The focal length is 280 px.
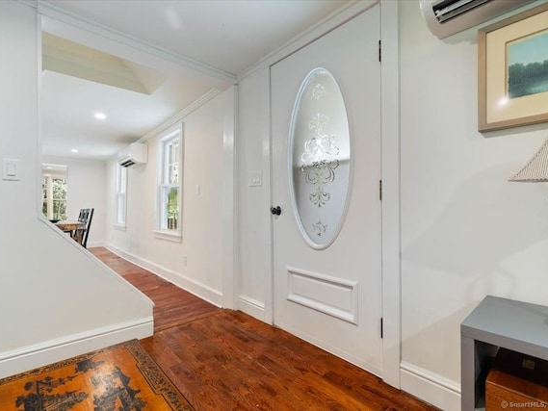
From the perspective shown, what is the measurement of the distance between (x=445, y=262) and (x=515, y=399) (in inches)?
24.1

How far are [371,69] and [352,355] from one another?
69.0 inches

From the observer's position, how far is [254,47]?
221 centimetres

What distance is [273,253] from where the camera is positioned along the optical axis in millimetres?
2321

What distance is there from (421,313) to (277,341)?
42.4 inches

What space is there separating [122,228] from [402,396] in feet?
19.0

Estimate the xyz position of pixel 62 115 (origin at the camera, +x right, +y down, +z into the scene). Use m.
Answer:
(-2.91, -1.23, 3.86)

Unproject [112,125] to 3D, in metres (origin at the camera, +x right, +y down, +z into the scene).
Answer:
(-2.46, -1.21, 4.26)

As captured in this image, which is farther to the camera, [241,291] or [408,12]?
[241,291]

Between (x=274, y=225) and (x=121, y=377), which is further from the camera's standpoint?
(x=274, y=225)

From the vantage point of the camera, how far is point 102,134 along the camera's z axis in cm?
474

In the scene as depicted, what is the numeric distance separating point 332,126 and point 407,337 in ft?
4.40

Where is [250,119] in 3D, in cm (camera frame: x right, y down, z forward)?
(-21, -79, 257)

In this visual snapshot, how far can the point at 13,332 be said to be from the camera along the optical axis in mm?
1689

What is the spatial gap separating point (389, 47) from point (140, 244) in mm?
4739

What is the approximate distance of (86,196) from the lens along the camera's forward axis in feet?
23.2

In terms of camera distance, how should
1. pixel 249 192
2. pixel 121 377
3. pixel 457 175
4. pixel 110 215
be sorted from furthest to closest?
pixel 110 215 > pixel 249 192 > pixel 121 377 > pixel 457 175

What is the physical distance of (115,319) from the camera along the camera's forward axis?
2.04 meters

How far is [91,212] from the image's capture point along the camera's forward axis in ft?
13.4

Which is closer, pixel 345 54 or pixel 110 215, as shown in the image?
pixel 345 54

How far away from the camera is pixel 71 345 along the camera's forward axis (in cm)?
185

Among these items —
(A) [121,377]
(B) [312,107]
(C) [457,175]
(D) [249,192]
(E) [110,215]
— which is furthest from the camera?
(E) [110,215]

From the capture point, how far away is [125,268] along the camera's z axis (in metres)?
4.70
